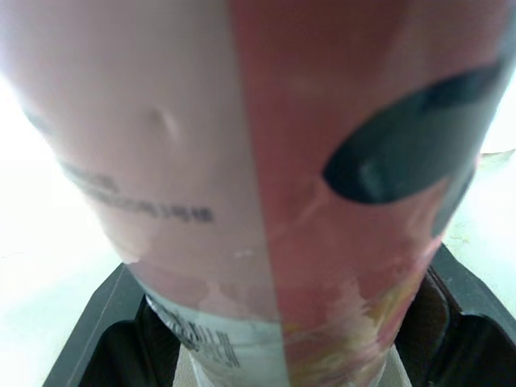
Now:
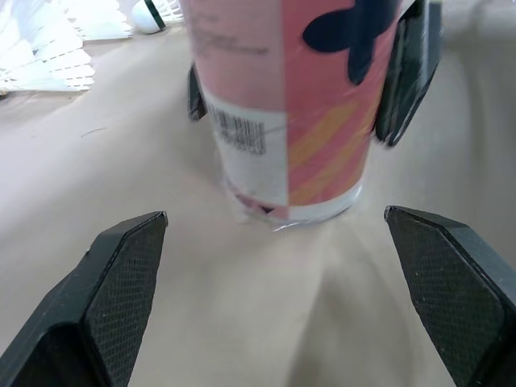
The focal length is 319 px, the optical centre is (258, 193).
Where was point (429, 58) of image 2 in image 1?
moved
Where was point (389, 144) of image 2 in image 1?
moved
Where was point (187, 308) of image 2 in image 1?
out of view
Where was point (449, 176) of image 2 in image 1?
out of view
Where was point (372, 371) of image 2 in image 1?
out of view
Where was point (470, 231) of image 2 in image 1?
on the gripper
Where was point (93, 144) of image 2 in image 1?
out of view
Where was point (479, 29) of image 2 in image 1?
out of view
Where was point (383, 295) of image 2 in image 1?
out of view
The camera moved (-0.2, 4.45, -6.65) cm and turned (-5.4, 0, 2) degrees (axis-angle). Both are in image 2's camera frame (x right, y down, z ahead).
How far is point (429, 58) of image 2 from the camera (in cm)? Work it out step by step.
Same point in image 1: it moved, so can't triangulate
Depth by eye ~ 10.8 cm
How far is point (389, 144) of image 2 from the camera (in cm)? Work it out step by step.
Same point in image 1: it moved, so can't triangulate
Depth by eye ~ 10.8 cm
